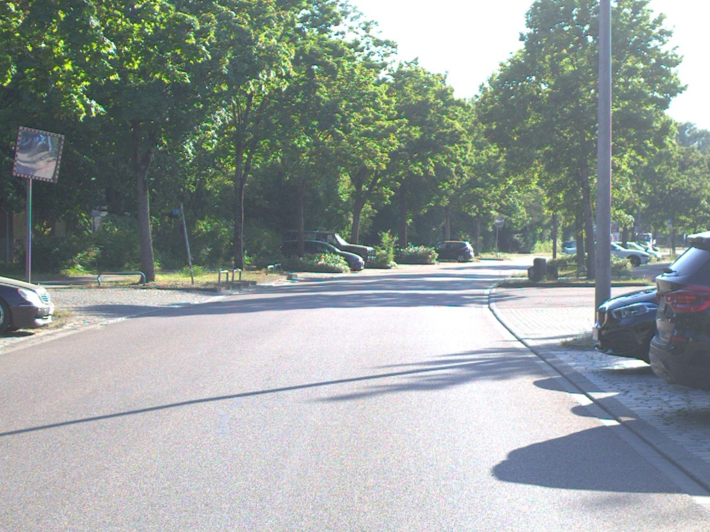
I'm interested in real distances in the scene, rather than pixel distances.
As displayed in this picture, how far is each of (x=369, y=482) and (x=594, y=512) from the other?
67.1 inches

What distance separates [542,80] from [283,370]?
140ft

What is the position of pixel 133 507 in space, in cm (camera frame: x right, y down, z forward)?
(-126, 136, 1062)

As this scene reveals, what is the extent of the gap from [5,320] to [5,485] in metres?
18.7

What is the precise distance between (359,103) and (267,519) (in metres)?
61.1

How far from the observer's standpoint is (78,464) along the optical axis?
1268 cm

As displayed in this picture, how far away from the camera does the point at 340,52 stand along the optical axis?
69509 millimetres

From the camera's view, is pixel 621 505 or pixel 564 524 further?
pixel 621 505

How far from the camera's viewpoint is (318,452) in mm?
13175

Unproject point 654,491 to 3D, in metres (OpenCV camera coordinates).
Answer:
(1.83, 1.38, 11.41)

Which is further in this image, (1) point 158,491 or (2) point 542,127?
(2) point 542,127

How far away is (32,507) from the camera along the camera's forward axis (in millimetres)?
10651

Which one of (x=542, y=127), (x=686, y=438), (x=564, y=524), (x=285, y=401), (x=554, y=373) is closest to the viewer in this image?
(x=564, y=524)

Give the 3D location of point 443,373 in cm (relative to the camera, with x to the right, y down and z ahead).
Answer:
(97, 117, 2048)

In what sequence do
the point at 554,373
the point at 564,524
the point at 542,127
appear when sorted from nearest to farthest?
the point at 564,524, the point at 554,373, the point at 542,127

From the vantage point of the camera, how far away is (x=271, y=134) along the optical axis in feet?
239

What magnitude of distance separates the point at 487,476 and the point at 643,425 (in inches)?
145

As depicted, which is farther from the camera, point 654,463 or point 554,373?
point 554,373

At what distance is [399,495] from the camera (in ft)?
36.1

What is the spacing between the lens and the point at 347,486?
37.6 ft

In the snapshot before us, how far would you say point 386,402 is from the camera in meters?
17.2

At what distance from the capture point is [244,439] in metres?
14.1

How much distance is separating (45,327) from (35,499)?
66.8 feet
